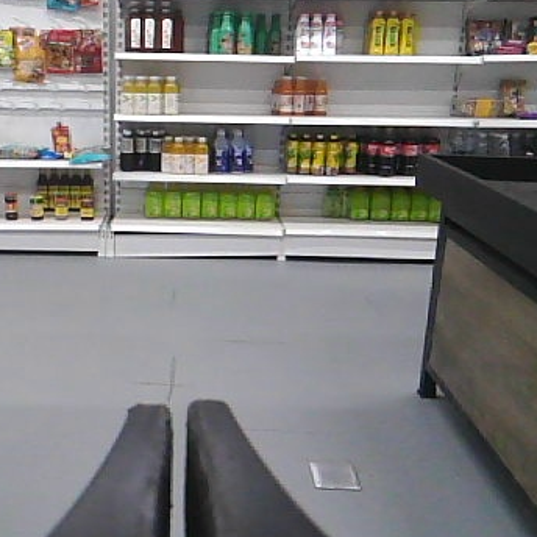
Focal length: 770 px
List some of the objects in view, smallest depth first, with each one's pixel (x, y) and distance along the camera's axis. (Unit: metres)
- green bottle: [245, 30], 3.777 m
- yellow bottle: [392, 22], 3.807 m
- yellow bottle: [408, 27], 3.809 m
- yellow bottle: [378, 24], 3.816 m
- green bottle: [261, 32], 3.913 m
- white store shelf: [253, 228], 3.958 m
- green bottle: [359, 197], 4.072 m
- green bottle: [380, 197], 4.073 m

